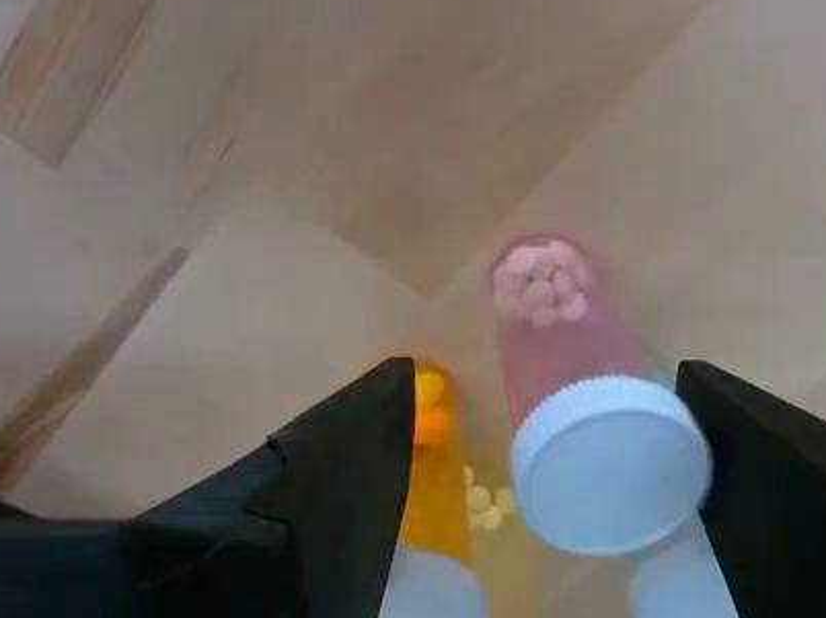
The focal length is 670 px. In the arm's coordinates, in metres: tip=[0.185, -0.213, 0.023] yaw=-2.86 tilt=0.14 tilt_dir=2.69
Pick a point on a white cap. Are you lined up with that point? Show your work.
White cap: at (611, 465)
Going straight down, the gripper lands at: (558, 392)
Gap right in the image ≈ 0.002 m
Gap up in the image ≈ 0.004 m
Image right, in the arm's axes = (cos(yaw), sin(yaw)) = (cos(-2.86), sin(-2.86)) = (-0.961, -0.278)
Image up, in the arm's axes = (-sin(yaw), cos(yaw)) = (0.278, -0.961)
Move = gap right × image right + gap up × image up = 0.002 × (-0.961, -0.278) + 0.004 × (0.278, -0.961) = (-0.001, -0.004) m
Target = tip + move = (0.185, -0.213) + (-0.001, -0.004) = (0.184, -0.217) m
Distance to move = √((-0.001)² + (-0.004)²) = 0.004 m
Lined up (within 0.02 m)? 0.004 < 0.02, so yes
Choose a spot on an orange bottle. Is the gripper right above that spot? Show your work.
Orange bottle: at (432, 440)
Going straight down, the gripper lands at: (558, 392)
Gap right in the image ≈ -0.022 m
Gap up in the image ≈ -0.032 m
Image right, in the arm's axes = (cos(yaw), sin(yaw)) = (cos(-2.86), sin(-2.86)) = (-0.961, -0.278)
Image up, in the arm's axes = (-sin(yaw), cos(yaw)) = (0.278, -0.961)
Move = gap right × image right + gap up × image up = -0.022 × (-0.961, -0.278) + (-0.032) × (0.278, -0.961) = (0.012, 0.037) m
Target = tip + move = (0.185, -0.213) + (0.012, 0.037) = (0.197, -0.176) m
Distance to move = √(0.012² + 0.037²) = 0.039 m
Lined up (within 0.02 m)? 0.039 ≥ 0.02, so no
